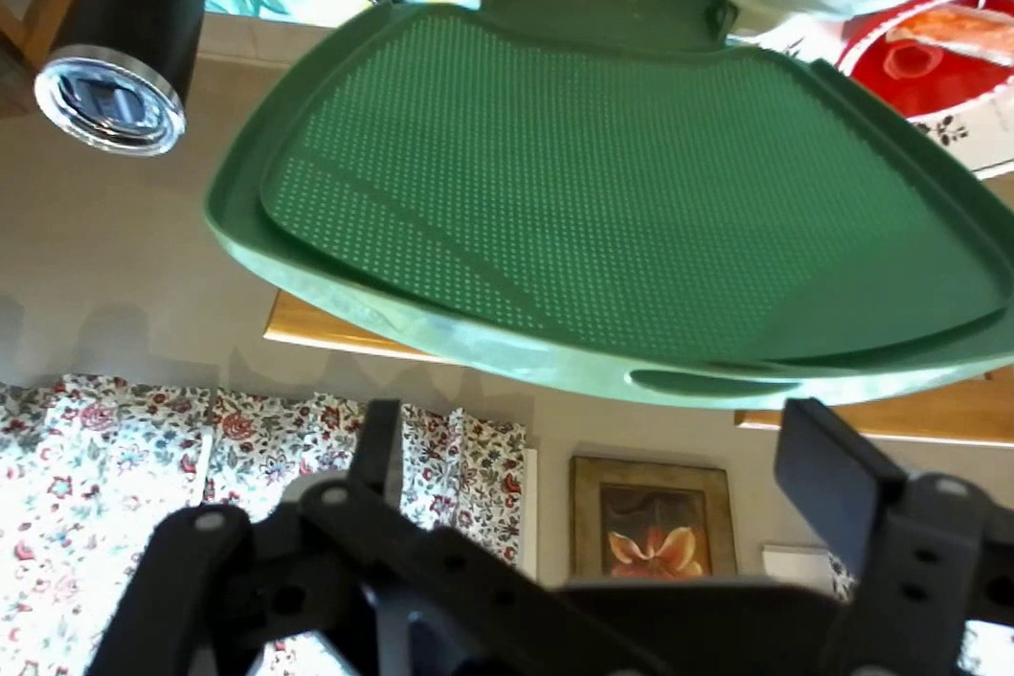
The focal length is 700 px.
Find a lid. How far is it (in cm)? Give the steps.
Position in the image: (611, 197)
Opposite edges: (206, 198), (997, 198)
Size in pixels = 997 - 206 = 791 px
True size ≈ 27.3 cm
Depth = focal length × true size / size in pixels = 700 × 27.3 / 791 = 24.2 cm
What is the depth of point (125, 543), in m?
1.151
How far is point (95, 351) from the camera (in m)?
1.308
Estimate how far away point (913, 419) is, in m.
1.058
